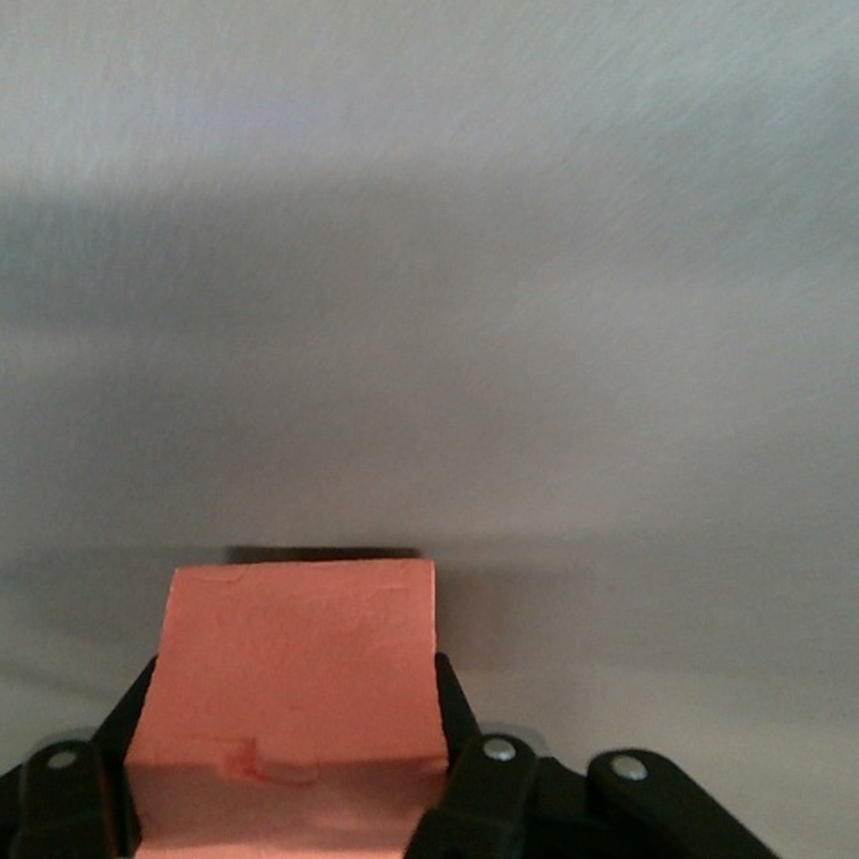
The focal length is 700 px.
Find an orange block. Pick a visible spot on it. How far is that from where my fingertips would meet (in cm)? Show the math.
Where the fingertips would meet: at (300, 684), depth ≈ 16.4 cm
Orange block: at (292, 741), depth ≈ 12.6 cm
Ahead = object depth - fingertip depth = 12.6 - 16.4 = -3.8 cm
Right of the fingertips ≈ 0.1 cm
Down from the fingertips ≈ -0.3 cm
Distance = sqrt(ahead^2 + right^2 + down^2) = sqrt((-3.8)^2 + 0.1^2 + (-0.3)^2) = 3.8 cm
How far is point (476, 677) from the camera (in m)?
0.183
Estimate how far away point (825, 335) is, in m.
0.141
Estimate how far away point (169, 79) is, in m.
0.139
